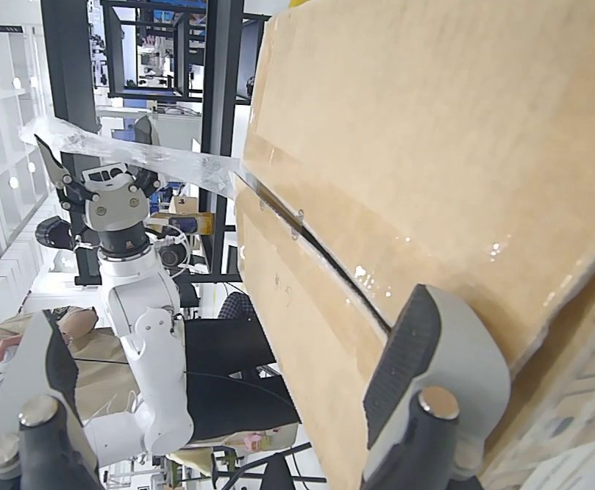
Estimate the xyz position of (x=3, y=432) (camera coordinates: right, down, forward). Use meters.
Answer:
(-0.064, 0.041, 0.064)

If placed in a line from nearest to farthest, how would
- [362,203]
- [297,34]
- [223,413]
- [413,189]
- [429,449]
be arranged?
[429,449]
[413,189]
[362,203]
[297,34]
[223,413]

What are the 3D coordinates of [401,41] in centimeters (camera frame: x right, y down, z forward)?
(3.6, -7.1, 13.3)

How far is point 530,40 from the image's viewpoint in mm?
89

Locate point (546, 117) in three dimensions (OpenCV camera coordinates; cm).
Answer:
(5.5, -2.8, 8.5)

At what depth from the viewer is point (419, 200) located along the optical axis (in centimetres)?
12.2

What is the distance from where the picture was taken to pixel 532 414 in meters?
0.098

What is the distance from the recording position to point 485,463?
10.7 centimetres

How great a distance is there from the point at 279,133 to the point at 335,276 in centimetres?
11.4

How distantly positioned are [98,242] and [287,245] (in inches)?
12.24

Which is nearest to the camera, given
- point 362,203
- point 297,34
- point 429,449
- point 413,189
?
point 429,449

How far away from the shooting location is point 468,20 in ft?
0.353

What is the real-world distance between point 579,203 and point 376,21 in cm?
10.8

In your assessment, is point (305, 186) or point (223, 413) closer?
point (305, 186)

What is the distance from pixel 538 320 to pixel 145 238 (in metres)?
0.427

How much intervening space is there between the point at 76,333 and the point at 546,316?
1041 millimetres

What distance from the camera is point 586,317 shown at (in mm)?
86

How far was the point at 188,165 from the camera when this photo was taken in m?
0.369

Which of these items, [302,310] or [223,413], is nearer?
[302,310]

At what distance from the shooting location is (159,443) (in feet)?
1.760

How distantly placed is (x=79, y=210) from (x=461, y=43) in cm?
39.9

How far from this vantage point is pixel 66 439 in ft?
0.210

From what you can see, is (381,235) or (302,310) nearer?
(381,235)
